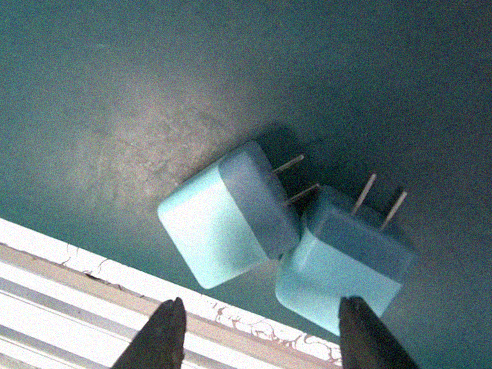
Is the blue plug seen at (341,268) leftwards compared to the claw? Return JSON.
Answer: {"estimate": false}
